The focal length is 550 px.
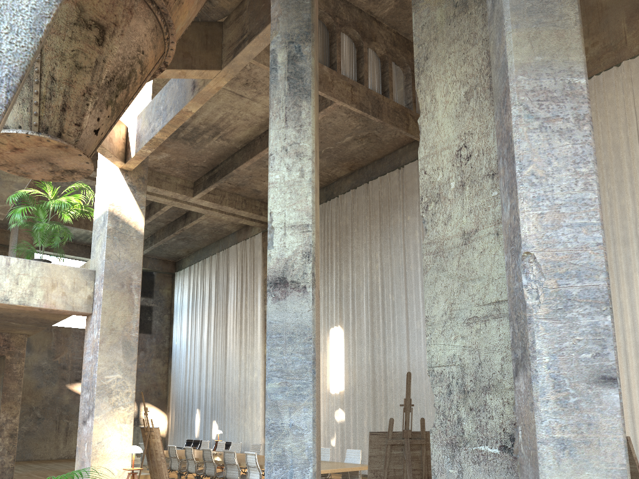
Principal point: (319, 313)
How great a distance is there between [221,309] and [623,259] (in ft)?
52.0

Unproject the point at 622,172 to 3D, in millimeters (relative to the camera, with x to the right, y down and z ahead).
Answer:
(5974, -2785, 10814)

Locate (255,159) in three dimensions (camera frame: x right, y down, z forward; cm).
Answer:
(-180, -434, 1541)

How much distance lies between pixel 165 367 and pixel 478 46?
81.9 ft

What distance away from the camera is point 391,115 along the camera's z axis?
13662mm

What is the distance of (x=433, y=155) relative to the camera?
3668 mm

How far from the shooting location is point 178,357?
2556 cm

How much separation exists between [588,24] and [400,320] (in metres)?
8.03

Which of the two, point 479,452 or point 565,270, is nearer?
point 565,270

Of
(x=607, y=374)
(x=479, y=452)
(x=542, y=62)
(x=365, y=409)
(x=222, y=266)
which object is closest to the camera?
(x=607, y=374)

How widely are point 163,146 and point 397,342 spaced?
8.69 metres

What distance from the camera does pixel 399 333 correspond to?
1494 cm

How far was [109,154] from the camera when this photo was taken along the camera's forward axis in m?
8.49

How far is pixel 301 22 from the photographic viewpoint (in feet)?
13.1

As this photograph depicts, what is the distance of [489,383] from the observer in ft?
10.3

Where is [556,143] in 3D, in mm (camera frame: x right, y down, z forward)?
(982, -704, 2273)

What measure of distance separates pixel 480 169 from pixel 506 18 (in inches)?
41.1

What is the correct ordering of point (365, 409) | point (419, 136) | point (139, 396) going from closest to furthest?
point (419, 136) < point (365, 409) < point (139, 396)

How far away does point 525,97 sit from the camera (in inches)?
91.5

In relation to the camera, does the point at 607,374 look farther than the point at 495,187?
No

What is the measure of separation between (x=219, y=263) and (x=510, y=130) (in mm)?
21677

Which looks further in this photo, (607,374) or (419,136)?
(419,136)

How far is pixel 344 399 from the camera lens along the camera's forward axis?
53.4ft
